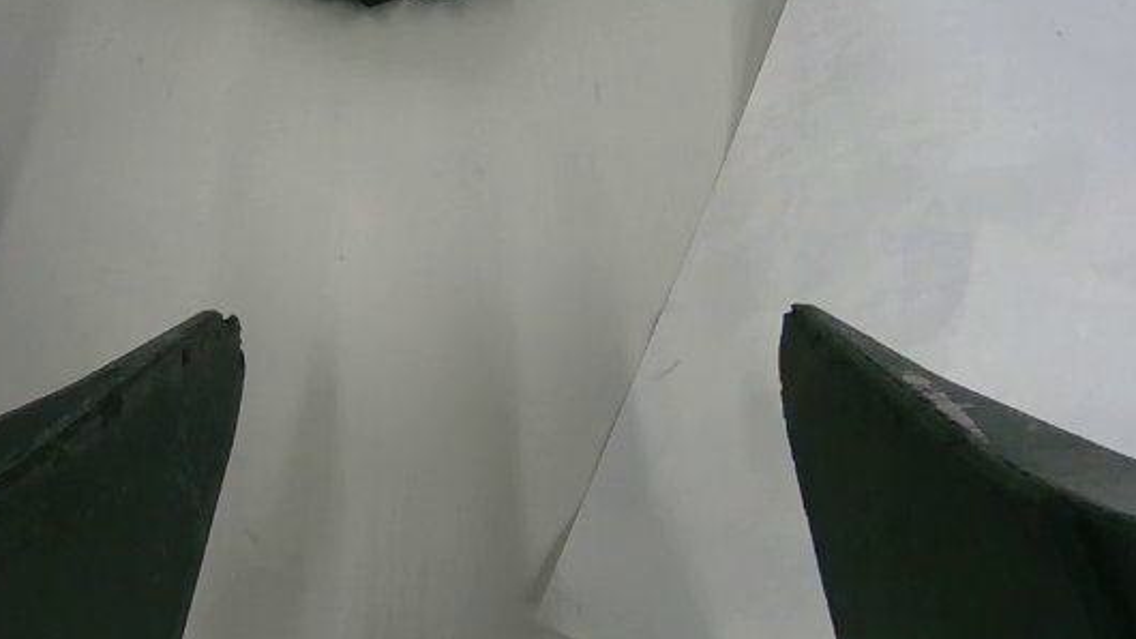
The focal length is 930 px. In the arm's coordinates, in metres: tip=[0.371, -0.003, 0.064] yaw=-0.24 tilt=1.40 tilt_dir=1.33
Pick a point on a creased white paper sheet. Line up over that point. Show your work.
Creased white paper sheet: at (1070, 170)
Where the gripper would land: (507, 423)
Gap right in the image ≈ 0.137 m
Gap up in the image ≈ 0.061 m
Image right, in the arm's axes = (cos(yaw), sin(yaw)) = (cos(-0.24), sin(-0.24)) = (0.971, -0.238)
Image up, in the arm's axes = (-sin(yaw), cos(yaw)) = (0.238, 0.971)
Move = gap right · image right + gap up · image up = 0.137 · (0.971, -0.238) + 0.061 · (0.238, 0.971) = (0.148, 0.027) m
Target = tip + move = (0.371, -0.003) + (0.148, 0.027) = (0.519, 0.024) m
Distance to move = √(0.148² + 0.027²) = 0.150 m
Lined up to begin with (within 0.02 m)? 0.150 ≥ 0.02, so no
